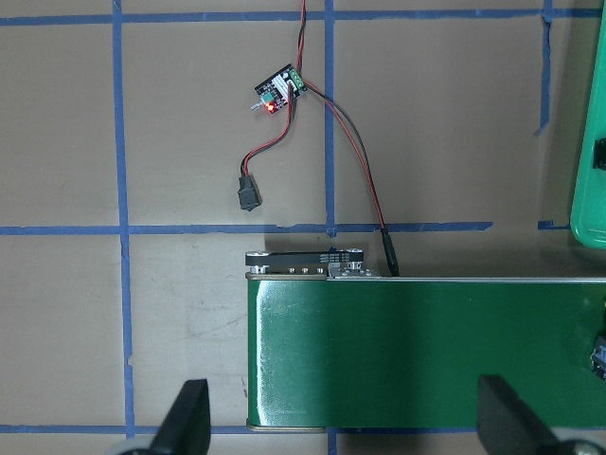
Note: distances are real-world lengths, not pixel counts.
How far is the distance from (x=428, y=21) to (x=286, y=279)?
13.07 inches

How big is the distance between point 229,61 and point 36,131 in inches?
9.50

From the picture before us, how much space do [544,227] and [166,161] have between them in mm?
446

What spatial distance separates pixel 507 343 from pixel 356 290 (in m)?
0.160

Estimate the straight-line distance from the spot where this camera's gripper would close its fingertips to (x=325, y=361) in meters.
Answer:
0.290

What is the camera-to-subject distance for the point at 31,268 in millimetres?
520

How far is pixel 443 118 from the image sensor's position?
0.502 metres

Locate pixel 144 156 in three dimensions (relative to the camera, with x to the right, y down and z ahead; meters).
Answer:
(-0.190, -0.081, 0.511)

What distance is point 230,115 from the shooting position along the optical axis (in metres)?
0.507

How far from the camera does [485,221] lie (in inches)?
19.97

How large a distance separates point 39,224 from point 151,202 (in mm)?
136

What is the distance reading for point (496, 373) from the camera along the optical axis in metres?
0.440

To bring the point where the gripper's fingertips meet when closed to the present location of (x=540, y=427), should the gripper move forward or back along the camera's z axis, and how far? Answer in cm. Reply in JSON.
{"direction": "back", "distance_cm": 4.8}

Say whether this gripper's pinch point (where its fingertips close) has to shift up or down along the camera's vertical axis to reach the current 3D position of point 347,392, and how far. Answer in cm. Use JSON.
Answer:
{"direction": "down", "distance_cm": 10.9}

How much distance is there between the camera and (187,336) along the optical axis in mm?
521

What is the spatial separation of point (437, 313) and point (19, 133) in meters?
0.513

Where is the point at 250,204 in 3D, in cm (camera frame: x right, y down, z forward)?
(-6.5, -2.6, 50.2)

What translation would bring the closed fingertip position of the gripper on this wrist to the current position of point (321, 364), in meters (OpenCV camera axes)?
(0.003, 0.080, 0.280)

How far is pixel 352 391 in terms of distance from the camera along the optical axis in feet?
1.447

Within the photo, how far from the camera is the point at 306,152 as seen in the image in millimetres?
507

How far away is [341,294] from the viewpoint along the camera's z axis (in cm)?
43.7

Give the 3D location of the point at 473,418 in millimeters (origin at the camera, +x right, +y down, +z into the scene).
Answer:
(169, 194, 442)
